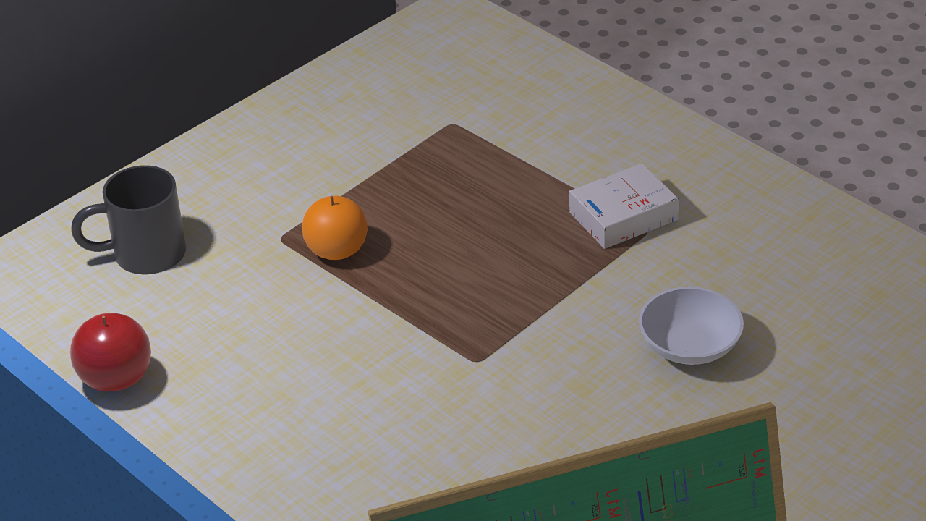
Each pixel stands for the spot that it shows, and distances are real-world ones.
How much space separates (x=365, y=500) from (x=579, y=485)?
0.29 meters

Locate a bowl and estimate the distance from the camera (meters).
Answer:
(691, 325), 1.917 meters

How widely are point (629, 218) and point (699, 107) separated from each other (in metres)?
1.32

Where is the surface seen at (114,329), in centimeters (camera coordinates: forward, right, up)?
(184.7, -31.7, -6.3)

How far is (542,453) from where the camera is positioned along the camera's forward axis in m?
1.80

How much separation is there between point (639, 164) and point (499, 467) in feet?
1.36

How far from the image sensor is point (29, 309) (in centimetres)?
197.3

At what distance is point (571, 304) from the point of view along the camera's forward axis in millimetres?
1951

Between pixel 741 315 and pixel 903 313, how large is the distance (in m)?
0.16

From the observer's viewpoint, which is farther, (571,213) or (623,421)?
(571,213)

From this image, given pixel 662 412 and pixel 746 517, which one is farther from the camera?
pixel 662 412

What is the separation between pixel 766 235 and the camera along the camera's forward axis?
2.02 metres

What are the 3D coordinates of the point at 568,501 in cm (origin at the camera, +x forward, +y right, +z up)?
(153.5, 8.0, -18.2)

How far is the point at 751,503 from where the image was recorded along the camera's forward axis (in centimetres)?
158.3

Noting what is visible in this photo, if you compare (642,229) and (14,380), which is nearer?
(14,380)

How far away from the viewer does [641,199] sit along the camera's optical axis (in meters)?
2.02

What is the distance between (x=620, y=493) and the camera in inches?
60.87

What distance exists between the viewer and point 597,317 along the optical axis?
6.351 feet

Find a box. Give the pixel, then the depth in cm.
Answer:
(623,205), 201.3 cm
